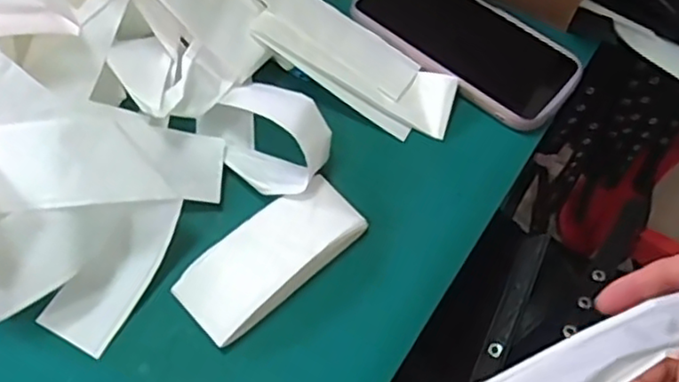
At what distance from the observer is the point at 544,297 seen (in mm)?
512

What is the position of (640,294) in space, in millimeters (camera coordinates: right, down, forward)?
(165, 57, 361)

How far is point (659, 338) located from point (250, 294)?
0.22 m

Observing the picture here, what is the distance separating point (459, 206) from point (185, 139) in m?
0.18

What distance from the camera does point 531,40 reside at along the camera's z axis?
0.50m

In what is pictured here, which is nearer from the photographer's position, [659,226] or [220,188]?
[220,188]

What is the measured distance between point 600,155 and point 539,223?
0.40 meters

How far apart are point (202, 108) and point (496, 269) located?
17.64 inches

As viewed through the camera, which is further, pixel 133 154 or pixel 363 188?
pixel 363 188

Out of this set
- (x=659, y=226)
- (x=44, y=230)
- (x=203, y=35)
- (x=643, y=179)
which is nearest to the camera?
(x=44, y=230)

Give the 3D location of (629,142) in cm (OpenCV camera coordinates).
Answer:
(39.5, -6.6, 89.8)

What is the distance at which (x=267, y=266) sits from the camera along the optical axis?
0.39 m

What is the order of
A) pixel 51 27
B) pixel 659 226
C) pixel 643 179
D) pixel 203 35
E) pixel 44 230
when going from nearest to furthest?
pixel 44 230
pixel 51 27
pixel 203 35
pixel 643 179
pixel 659 226

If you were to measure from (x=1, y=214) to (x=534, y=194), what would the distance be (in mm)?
1085

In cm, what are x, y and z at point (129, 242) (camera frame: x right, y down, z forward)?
(-12.5, 3.0, 39.1)

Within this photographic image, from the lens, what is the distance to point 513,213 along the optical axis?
49.86 inches

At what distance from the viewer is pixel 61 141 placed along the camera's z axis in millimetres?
350

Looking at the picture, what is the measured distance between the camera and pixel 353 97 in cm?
45.4

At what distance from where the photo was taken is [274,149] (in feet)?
1.44

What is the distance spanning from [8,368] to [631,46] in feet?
1.58

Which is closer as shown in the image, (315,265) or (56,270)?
(56,270)

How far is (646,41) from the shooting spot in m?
0.51

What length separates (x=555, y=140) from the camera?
0.94 meters
